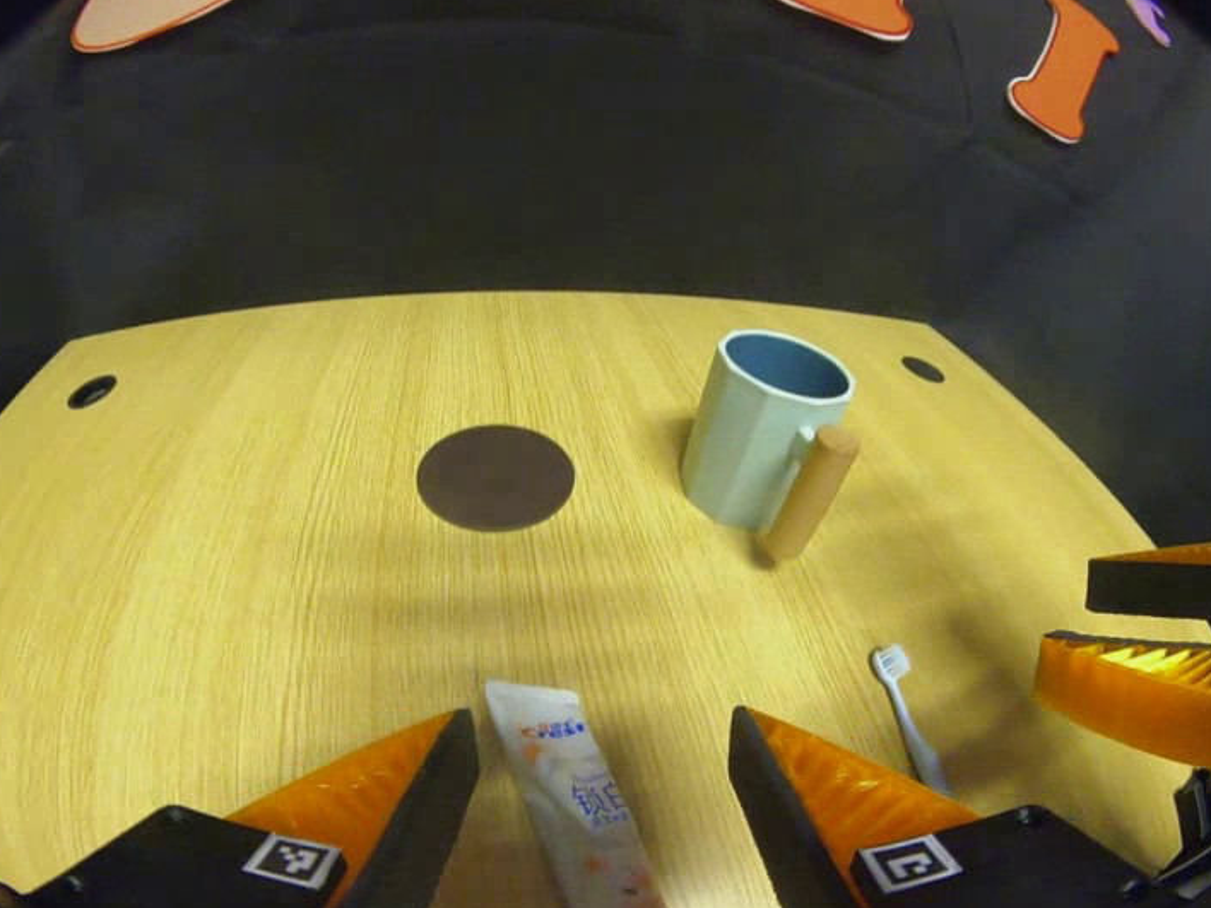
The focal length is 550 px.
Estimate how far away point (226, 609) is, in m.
0.216
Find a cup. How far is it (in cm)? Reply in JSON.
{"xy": [767, 459], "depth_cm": 26.3}
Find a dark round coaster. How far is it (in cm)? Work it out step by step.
Pixel: (493, 476)
Edges: (416, 478), (573, 478)
Size in pixels = 573 - 416 = 157 px
Actual size: about 9.2 cm
Depth = focal length * actual size / size in pixels = 550 * 9.2 / 157 = 32.2 cm
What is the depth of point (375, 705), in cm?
19.8
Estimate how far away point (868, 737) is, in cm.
21.0
